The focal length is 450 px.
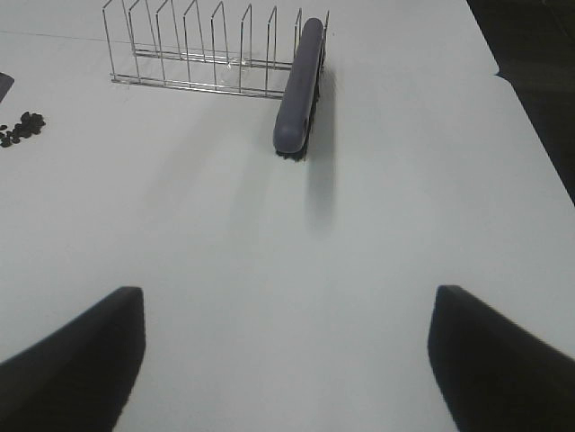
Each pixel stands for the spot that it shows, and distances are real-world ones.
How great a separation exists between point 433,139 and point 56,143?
1.549 feet

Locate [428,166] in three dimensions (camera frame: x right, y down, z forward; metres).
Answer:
(0.172, -0.041, 0.551)

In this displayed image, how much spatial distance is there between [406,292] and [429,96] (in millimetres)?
349

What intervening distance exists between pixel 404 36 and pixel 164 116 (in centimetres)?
44.9

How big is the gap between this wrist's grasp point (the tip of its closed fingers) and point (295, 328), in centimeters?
28.4

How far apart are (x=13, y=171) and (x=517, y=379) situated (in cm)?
55.7

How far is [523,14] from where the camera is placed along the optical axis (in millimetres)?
2866

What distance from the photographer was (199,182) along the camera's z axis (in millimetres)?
515

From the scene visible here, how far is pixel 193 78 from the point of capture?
66.4cm

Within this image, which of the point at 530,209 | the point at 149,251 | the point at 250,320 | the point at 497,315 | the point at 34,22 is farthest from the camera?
the point at 34,22

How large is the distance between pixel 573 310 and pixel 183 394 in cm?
35.6

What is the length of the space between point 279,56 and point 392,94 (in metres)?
0.19

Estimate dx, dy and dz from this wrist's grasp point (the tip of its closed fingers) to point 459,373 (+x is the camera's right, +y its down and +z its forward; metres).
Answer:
(0.039, 0.009, -0.016)

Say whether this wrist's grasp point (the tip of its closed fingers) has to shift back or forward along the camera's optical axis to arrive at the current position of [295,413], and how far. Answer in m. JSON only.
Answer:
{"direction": "forward", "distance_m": 0.225}

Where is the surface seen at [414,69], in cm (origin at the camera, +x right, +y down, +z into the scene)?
(20.0, -20.5, 71.1)

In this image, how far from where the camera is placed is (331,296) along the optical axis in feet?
1.37

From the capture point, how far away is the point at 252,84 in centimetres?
66.3

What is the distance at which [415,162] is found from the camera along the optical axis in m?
0.56

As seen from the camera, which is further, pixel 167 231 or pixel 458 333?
pixel 167 231

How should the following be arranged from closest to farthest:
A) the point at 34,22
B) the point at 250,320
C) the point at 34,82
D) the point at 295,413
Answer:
the point at 295,413, the point at 250,320, the point at 34,82, the point at 34,22

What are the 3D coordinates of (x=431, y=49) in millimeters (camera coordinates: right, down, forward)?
(242, -252, 760)

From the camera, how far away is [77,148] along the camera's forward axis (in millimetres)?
544

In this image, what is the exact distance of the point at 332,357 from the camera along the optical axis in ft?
1.24

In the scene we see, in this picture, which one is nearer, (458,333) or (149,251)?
(458,333)

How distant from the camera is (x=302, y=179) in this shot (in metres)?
0.53

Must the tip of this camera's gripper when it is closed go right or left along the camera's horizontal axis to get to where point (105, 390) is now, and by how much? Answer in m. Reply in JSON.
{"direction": "left", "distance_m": 0.039}

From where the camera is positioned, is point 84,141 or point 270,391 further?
point 84,141
